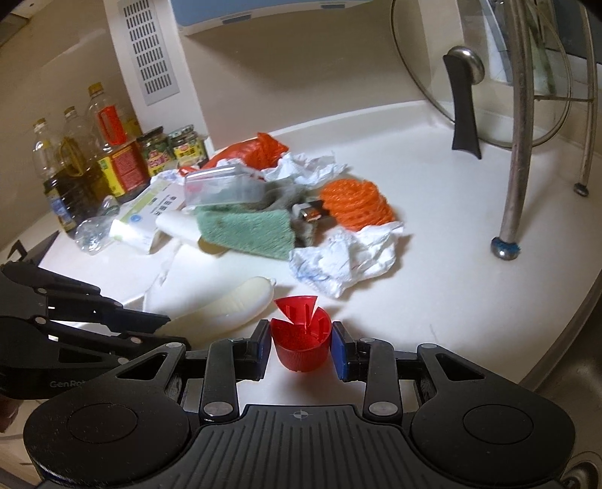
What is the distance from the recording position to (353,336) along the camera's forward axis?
0.584ft

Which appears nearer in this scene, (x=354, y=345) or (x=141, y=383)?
(x=141, y=383)

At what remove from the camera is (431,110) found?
48.1 cm

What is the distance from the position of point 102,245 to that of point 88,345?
0.350m

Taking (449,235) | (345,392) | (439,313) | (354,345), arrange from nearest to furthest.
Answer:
(354,345) → (345,392) → (439,313) → (449,235)

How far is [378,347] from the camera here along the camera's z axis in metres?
0.090

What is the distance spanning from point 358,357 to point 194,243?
8.49 inches

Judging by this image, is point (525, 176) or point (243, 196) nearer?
point (525, 176)

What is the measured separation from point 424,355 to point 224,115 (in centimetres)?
43.1

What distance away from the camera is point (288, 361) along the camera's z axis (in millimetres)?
141

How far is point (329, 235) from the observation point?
10.64 inches

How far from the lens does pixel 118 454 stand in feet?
0.118

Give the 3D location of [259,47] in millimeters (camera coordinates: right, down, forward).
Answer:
(-59, -327, 344)

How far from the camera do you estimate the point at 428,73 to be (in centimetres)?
44.7

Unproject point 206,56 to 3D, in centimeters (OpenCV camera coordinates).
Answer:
(-13.7, -30.3, 32.8)

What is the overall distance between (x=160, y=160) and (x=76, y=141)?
0.245m

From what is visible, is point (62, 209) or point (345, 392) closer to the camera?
point (345, 392)

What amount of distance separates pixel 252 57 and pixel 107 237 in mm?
370

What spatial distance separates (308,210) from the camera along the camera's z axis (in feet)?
0.850

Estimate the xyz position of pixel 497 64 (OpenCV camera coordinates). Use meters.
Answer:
(0.348, -0.339, 0.306)

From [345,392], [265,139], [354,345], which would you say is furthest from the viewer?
[265,139]

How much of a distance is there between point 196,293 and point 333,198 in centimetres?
15.1

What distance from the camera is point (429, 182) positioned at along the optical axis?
31.8cm
